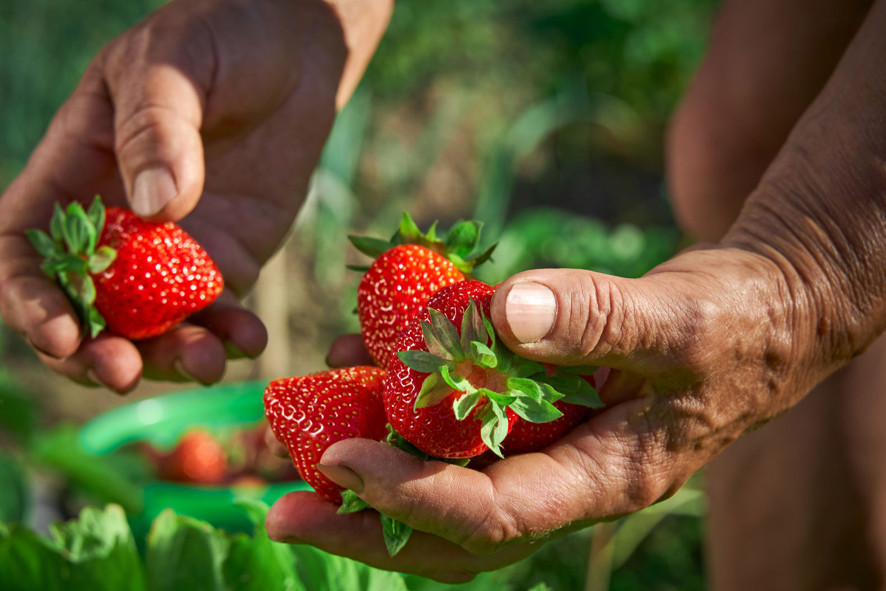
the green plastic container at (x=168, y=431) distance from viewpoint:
56.2cm.
